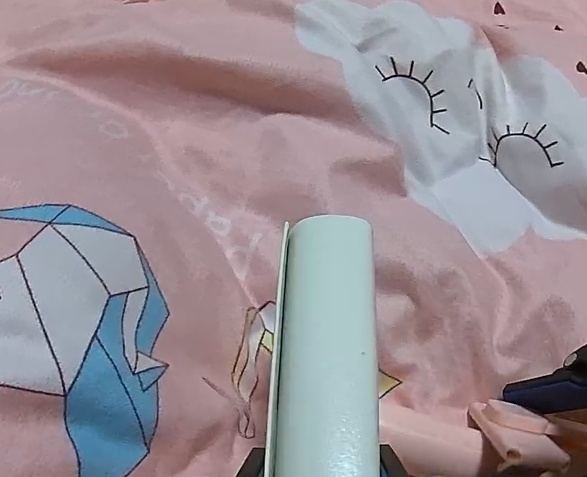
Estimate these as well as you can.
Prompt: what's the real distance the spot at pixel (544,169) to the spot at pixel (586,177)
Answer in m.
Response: About 0.028 m.

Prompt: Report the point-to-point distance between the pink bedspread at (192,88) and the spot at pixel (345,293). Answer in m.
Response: About 0.179 m.

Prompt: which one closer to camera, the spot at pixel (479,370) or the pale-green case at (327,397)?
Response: The pale-green case at (327,397).

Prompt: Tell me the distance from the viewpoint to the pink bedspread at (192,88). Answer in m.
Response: About 0.285 m.

